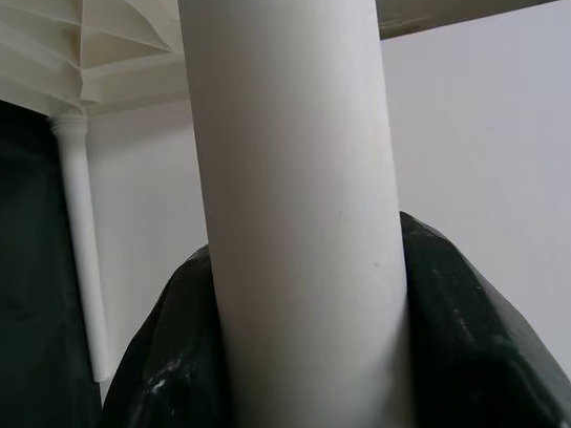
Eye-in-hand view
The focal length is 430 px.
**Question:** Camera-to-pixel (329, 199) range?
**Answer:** 0.061 meters

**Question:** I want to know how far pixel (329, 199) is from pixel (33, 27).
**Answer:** 0.344 meters

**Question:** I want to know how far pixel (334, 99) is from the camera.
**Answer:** 0.062 meters

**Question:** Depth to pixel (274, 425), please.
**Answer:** 0.065 meters

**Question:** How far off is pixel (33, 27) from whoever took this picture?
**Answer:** 0.306 meters

